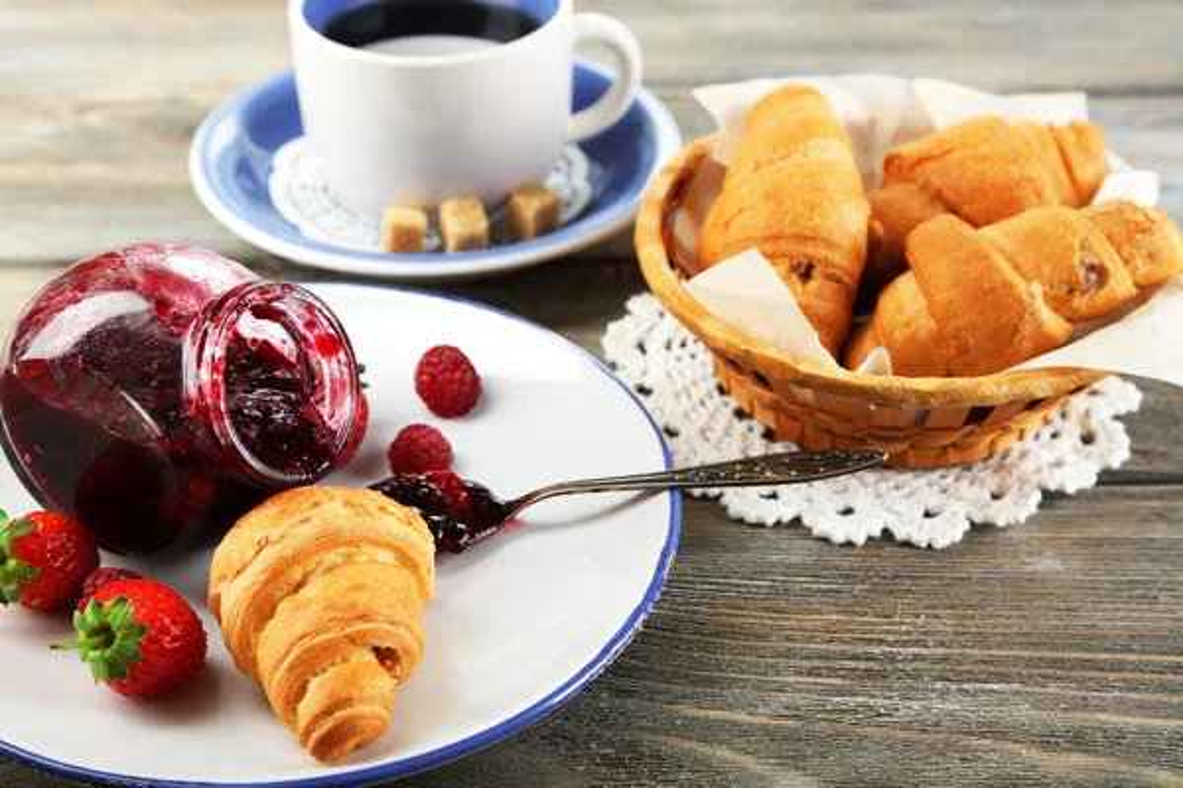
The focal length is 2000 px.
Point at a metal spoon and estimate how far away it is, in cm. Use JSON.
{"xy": [493, 513], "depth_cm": 55.8}
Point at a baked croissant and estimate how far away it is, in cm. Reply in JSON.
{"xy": [326, 609], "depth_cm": 49.0}
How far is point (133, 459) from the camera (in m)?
0.533
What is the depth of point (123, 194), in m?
0.760
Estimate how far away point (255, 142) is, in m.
0.770
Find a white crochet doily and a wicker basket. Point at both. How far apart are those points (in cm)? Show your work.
White crochet doily: pixel (868, 491), depth: about 59.7 cm
Wicker basket: pixel (836, 389), depth: about 56.0 cm
Difference in the image plane: about 3.3 cm
Depth difference = 59.7 - 56.0 = 3.7 cm
Straight-line distance = sqrt(difference in the image plane^2 + depth difference^2) = sqrt(3.3^2 + 3.7^2) = 5.0 cm
